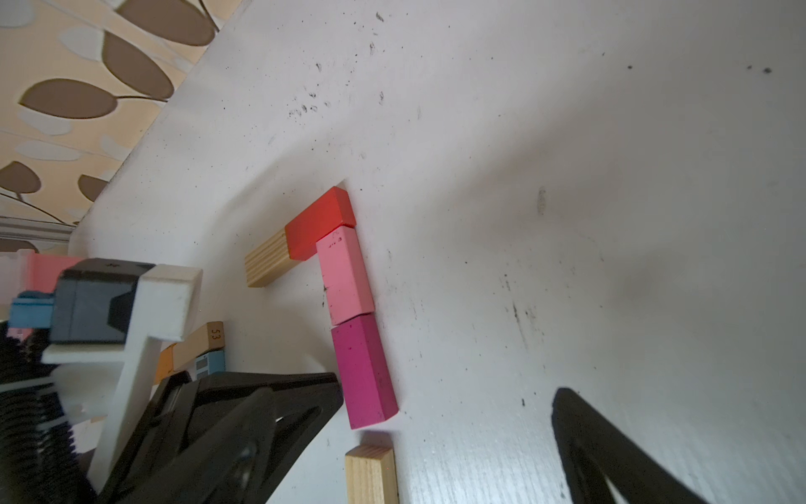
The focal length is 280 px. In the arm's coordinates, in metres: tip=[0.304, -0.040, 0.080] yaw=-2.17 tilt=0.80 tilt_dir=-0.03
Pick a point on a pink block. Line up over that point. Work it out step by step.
Pink block: at (347, 276)
Where the gripper would land: (476, 364)
Gap right in the image ≈ -0.084 m
Gap up in the image ≈ 0.050 m
Image right, in the arm's axes = (cos(yaw), sin(yaw)) = (cos(-2.17), sin(-2.17)) = (-0.564, -0.826)
Image up, in the arm's axes = (-sin(yaw), cos(yaw)) = (0.826, -0.564)
Move = gap right × image right + gap up × image up = -0.084 × (-0.564, -0.826) + 0.050 × (0.826, -0.564) = (0.089, 0.041) m
Goal = tip + move = (0.304, -0.040) + (0.089, 0.041) = (0.393, 0.001) m
Distance to move = √(0.089² + 0.041²) = 0.098 m
Lined up before moving (within 0.02 m)? 0.098 ≥ 0.02, so no
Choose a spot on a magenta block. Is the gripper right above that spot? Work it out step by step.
Magenta block: at (364, 370)
Where the gripper would land: (476, 364)
Gap right in the image ≈ -0.068 m
Gap up in the image ≈ -0.007 m
Image right, in the arm's axes = (cos(yaw), sin(yaw)) = (cos(-2.17), sin(-2.17)) = (-0.564, -0.826)
Image up, in the arm's axes = (-sin(yaw), cos(yaw)) = (0.826, -0.564)
Move = gap right × image right + gap up × image up = -0.068 × (-0.564, -0.826) + (-0.007) × (0.826, -0.564) = (0.033, 0.060) m
Goal = tip + move = (0.304, -0.040) + (0.033, 0.060) = (0.337, 0.020) m
Distance to move = √(0.033² + 0.060²) = 0.068 m
Lined up (within 0.02 m)? 0.068 ≥ 0.02, so no
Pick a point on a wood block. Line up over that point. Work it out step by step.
Wood block: at (265, 259)
Where the gripper would land: (476, 364)
Gap right in the image ≈ -0.179 m
Gap up in the image ≈ 0.068 m
Image right, in the arm's axes = (cos(yaw), sin(yaw)) = (cos(-2.17), sin(-2.17)) = (-0.564, -0.826)
Image up, in the arm's axes = (-sin(yaw), cos(yaw)) = (0.826, -0.564)
Move = gap right × image right + gap up × image up = -0.179 × (-0.564, -0.826) + 0.068 × (0.826, -0.564) = (0.157, 0.110) m
Goal = tip + move = (0.304, -0.040) + (0.157, 0.110) = (0.461, 0.070) m
Distance to move = √(0.157² + 0.110²) = 0.192 m
Lined up before moving (within 0.02 m)? 0.192 ≥ 0.02, so no
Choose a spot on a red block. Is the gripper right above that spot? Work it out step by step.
Red block: at (320, 223)
Where the gripper would land: (476, 364)
Gap right in the image ≈ -0.111 m
Gap up in the image ≈ 0.089 m
Image right, in the arm's axes = (cos(yaw), sin(yaw)) = (cos(-2.17), sin(-2.17)) = (-0.564, -0.826)
Image up, in the arm's axes = (-sin(yaw), cos(yaw)) = (0.826, -0.564)
Move = gap right × image right + gap up × image up = -0.111 × (-0.564, -0.826) + 0.089 × (0.826, -0.564) = (0.136, 0.041) m
Goal = tip + move = (0.304, -0.040) + (0.136, 0.041) = (0.440, 0.001) m
Distance to move = √(0.136² + 0.041²) = 0.142 m
Lined up (within 0.02 m)? 0.142 ≥ 0.02, so no
